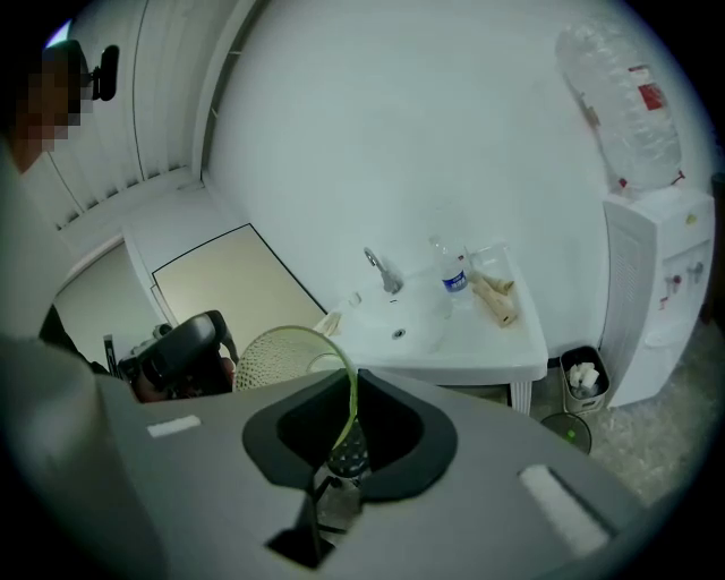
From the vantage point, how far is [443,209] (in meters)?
0.562

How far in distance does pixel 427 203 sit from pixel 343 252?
506 millimetres

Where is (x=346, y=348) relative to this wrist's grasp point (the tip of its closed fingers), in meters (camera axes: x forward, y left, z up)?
(0.701, 0.066, -0.249)

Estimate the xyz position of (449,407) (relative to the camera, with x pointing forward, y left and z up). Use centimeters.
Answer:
(6.0, -3.8, -5.2)

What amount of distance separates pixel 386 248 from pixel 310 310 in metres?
0.840

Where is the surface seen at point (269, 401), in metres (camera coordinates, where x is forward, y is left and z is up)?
(0.063, 0.041, -0.052)

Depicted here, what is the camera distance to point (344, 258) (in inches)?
37.74

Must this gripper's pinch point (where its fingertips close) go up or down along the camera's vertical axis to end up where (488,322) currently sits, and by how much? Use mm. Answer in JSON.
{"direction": "down", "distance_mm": 30}

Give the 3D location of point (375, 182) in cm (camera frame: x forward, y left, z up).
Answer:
(64.1, -5.9, 42.5)

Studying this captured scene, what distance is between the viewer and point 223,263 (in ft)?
3.545

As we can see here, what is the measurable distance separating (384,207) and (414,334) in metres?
0.546

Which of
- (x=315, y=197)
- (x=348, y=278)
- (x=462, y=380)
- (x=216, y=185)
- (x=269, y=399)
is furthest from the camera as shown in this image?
(x=216, y=185)

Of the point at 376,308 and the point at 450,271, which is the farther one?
the point at 376,308

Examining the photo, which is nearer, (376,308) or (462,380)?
(462,380)

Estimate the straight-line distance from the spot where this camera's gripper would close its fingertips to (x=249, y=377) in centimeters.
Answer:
8.7

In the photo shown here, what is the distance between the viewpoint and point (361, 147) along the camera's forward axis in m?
0.581

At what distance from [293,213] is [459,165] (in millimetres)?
908

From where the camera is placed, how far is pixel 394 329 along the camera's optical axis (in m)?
0.795

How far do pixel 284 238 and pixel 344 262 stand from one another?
0.532 metres

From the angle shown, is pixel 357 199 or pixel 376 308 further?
pixel 376 308

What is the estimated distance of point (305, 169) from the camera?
765mm

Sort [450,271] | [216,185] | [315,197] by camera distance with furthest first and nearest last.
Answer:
[216,185] → [315,197] → [450,271]

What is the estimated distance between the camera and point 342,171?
680 millimetres

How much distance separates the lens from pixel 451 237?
23.66 inches

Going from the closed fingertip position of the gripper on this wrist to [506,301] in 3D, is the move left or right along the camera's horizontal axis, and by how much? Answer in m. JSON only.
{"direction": "right", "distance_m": 0.345}

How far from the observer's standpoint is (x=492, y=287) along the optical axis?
0.400m

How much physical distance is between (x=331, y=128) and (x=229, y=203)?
141.0 cm
